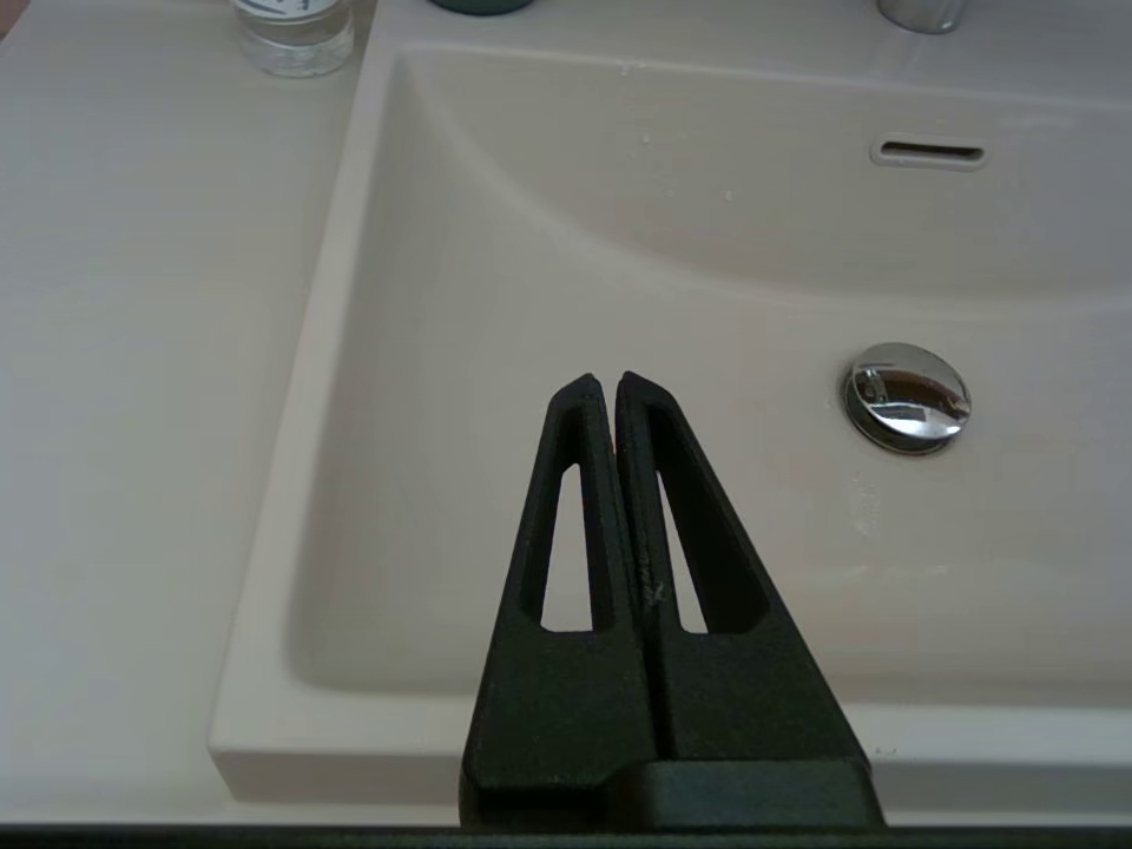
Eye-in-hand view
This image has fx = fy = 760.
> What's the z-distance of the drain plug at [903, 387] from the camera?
43.4 cm
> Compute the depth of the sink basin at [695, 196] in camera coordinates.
44.7 cm
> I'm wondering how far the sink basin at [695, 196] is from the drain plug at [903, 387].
16.3 cm
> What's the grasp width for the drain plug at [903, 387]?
6.9 cm
